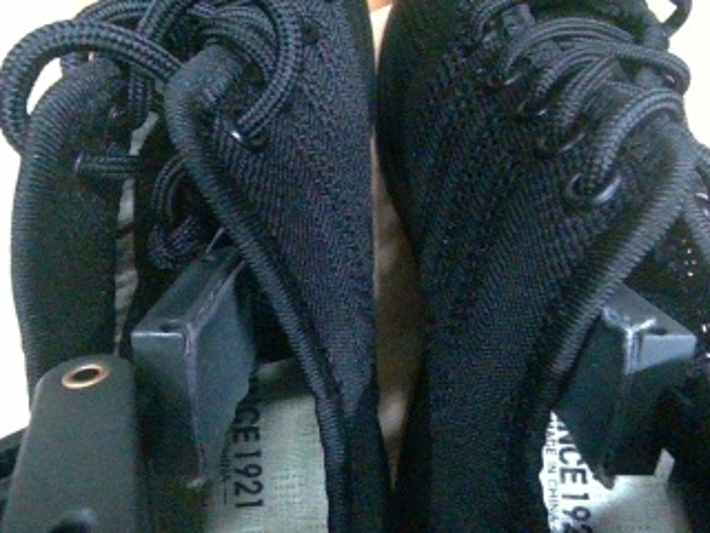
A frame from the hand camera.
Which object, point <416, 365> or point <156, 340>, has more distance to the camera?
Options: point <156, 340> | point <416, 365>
point <416, 365>

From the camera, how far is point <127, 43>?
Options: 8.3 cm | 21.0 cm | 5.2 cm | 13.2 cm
8.3 cm

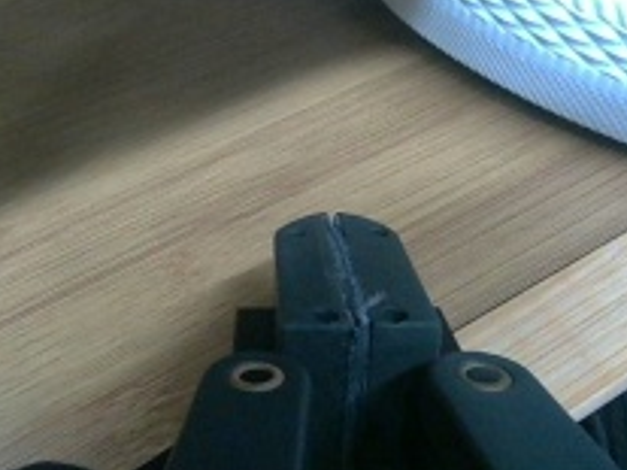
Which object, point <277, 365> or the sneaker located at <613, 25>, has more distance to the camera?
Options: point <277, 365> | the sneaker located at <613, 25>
the sneaker located at <613, 25>

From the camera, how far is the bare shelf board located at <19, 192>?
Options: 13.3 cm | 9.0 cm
13.3 cm

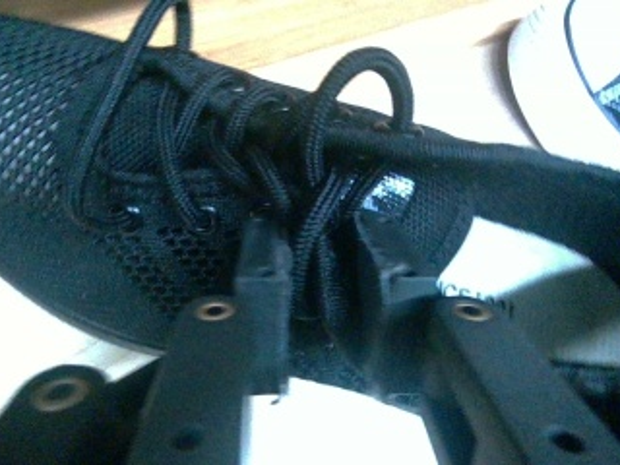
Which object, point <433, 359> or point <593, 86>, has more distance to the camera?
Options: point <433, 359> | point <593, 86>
point <593, 86>

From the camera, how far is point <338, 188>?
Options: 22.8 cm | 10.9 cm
10.9 cm

